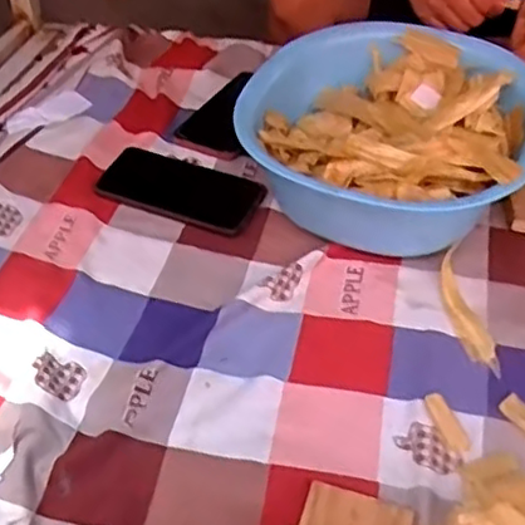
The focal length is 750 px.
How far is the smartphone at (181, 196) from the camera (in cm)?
77.3
